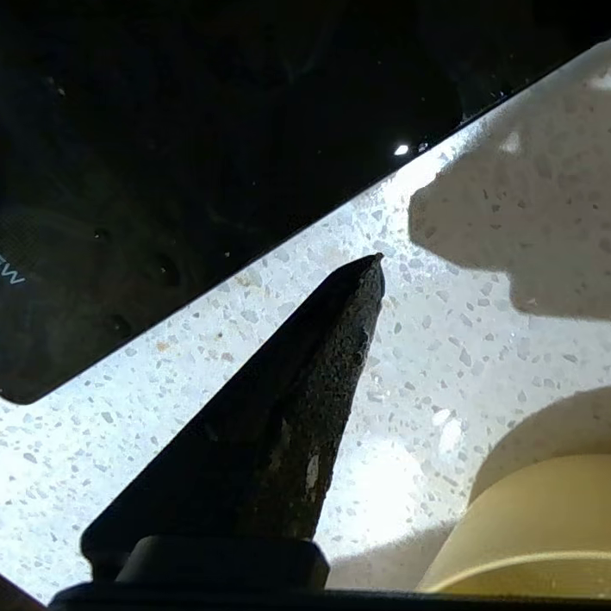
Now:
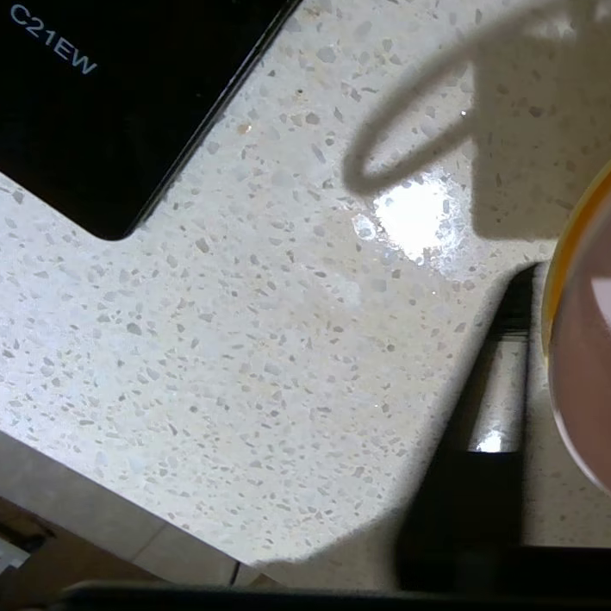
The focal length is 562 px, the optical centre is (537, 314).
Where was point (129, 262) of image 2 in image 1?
[35, 411]
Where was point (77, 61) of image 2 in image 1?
[6, 272]
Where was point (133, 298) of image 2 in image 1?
[33, 436]
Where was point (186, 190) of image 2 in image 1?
[99, 375]
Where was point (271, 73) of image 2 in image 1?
[196, 315]
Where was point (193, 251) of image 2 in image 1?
[97, 418]
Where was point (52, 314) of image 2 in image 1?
out of view
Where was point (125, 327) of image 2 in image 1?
[22, 454]
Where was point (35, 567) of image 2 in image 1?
out of view
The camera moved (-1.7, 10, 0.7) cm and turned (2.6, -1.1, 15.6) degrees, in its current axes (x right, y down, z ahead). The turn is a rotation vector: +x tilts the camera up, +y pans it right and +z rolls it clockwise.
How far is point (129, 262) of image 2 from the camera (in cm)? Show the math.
Same point in image 1: (35, 411)
Lens distortion: too large to triangulate
Depth by eye ≈ 17.8 cm
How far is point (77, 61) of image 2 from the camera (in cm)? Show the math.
Same point in image 1: (6, 272)
Lens distortion: too large to triangulate
Depth by eye ≈ 14.7 cm
